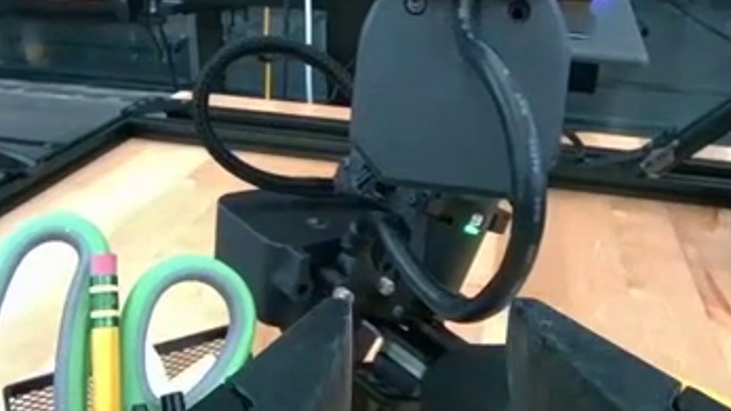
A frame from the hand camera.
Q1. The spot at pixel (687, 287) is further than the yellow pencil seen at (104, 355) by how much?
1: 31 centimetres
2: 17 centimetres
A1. 1

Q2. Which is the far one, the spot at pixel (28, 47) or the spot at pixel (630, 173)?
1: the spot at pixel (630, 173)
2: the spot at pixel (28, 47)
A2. 2

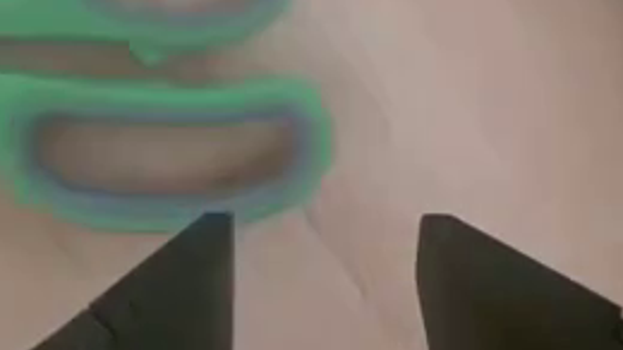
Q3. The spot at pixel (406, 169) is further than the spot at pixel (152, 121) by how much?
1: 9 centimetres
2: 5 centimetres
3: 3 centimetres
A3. 3

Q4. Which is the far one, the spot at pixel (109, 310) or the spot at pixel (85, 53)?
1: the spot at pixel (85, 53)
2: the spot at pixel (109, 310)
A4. 1

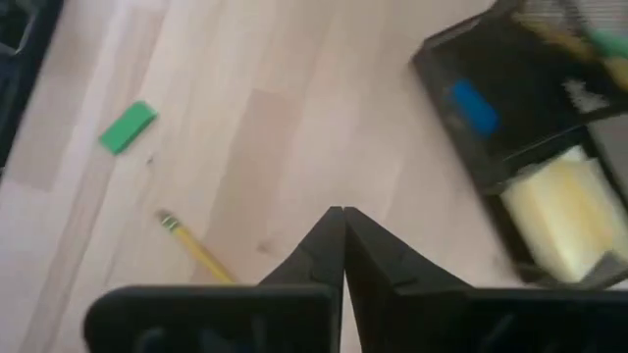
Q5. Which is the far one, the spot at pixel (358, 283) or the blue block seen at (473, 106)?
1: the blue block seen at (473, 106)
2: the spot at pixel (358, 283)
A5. 1

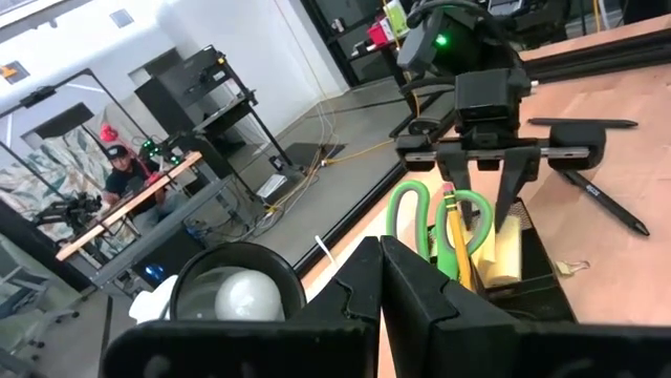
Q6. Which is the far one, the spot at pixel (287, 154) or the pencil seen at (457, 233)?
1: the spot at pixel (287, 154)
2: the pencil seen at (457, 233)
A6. 1

